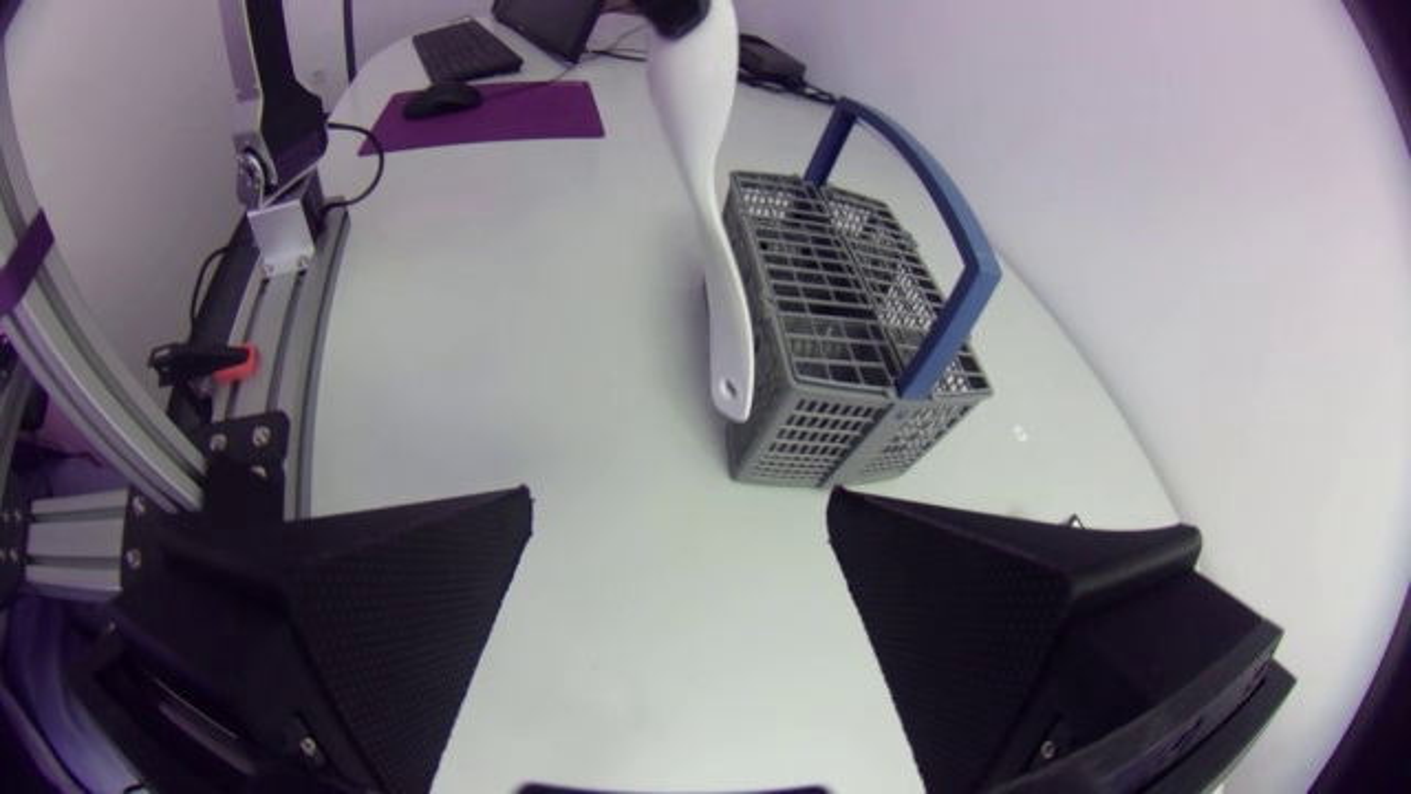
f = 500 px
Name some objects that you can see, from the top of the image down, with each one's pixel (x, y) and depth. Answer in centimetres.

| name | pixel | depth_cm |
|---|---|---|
| black keyboard | [461, 51] | 78.6 |
| black computer mouse | [437, 100] | 59.4 |
| purple mouse pad | [536, 111] | 65.6 |
| gray plastic cutlery basket | [863, 365] | 26.3 |

